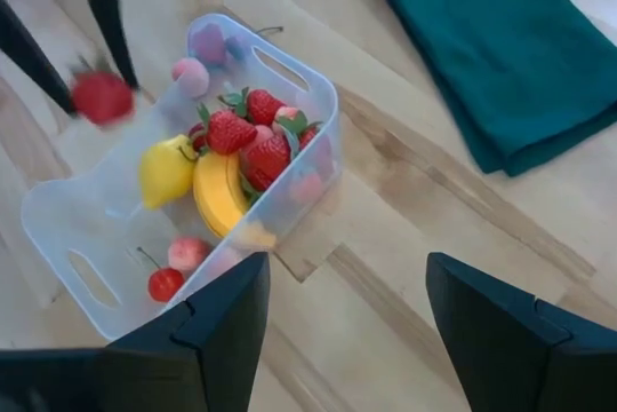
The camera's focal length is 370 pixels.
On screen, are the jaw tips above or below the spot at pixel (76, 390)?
The jaw tips appear above the spot at pixel (76, 390) in the picture.
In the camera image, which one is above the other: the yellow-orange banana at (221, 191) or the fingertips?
In the camera image, the yellow-orange banana at (221, 191) is above the fingertips.
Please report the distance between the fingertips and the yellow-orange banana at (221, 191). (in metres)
Approximately 0.185 m.
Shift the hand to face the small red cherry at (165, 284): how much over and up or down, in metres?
Move the gripper 0.126 m left and 0.093 m down.
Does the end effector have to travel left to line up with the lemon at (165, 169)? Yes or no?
Yes.
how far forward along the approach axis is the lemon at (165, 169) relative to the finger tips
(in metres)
0.179 m or so.
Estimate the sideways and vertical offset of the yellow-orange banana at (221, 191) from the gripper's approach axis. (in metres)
The alignment correction needed for the yellow-orange banana at (221, 191) in the end effector's frame is 0.085 m left and 0.030 m down.
